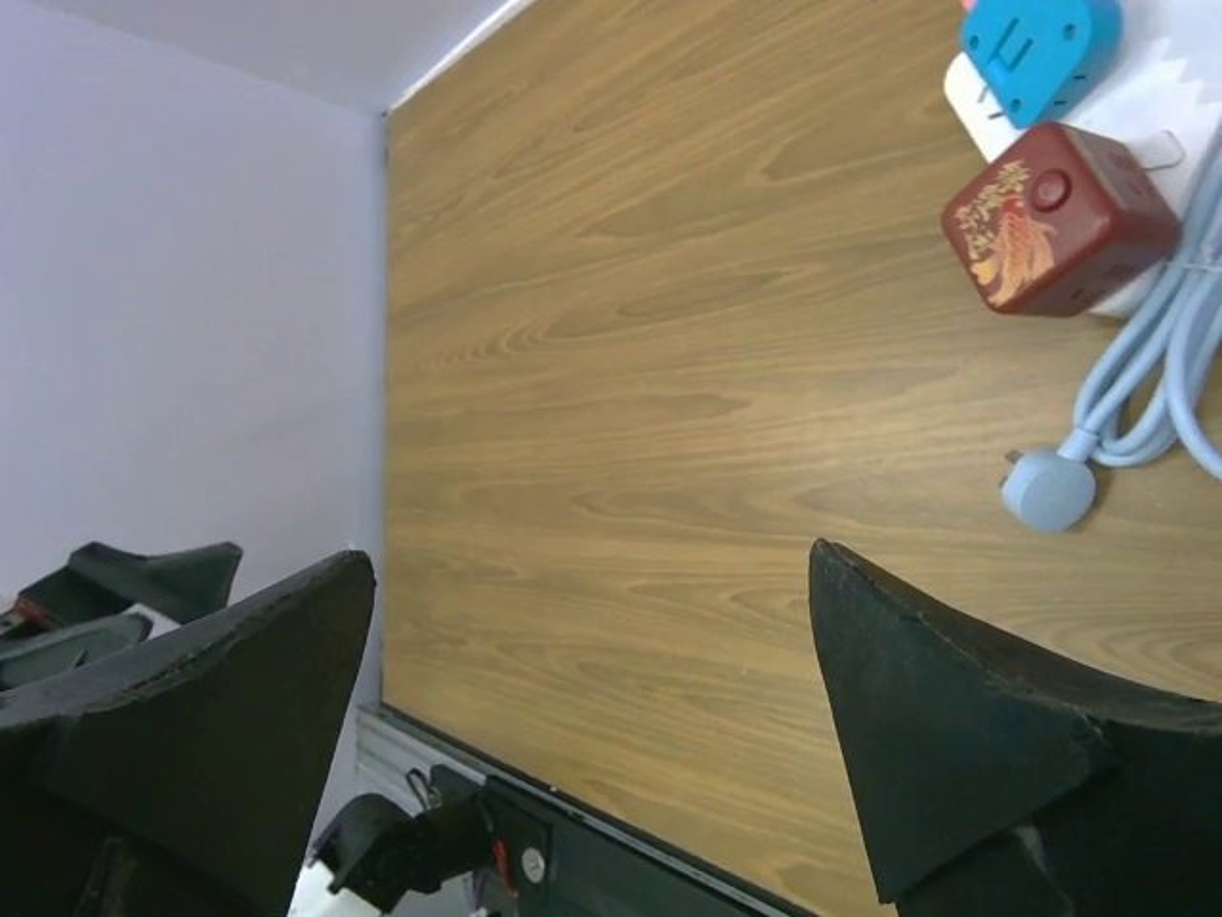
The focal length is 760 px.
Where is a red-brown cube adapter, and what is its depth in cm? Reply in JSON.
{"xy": [1062, 220], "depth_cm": 27.3}
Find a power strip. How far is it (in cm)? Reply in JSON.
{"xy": [1156, 104], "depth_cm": 29.5}
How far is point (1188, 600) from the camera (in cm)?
32.0
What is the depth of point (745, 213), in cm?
49.8
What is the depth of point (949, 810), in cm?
8.6
